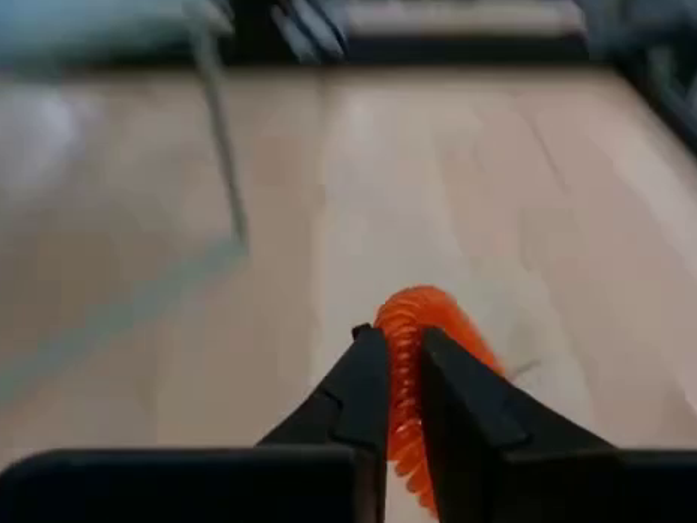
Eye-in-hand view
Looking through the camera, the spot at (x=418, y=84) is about 44 centimeters away.
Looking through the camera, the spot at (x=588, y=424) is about 22 centimeters away.
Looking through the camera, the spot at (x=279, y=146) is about 37 centimeters away.
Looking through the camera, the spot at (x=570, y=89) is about 44 centimeters away.
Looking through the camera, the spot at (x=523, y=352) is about 25 centimeters away.
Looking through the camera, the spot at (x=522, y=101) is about 42 centimeters away.
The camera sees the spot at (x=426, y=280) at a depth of 28 centimeters.
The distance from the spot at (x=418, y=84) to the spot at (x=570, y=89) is 14 centimeters.
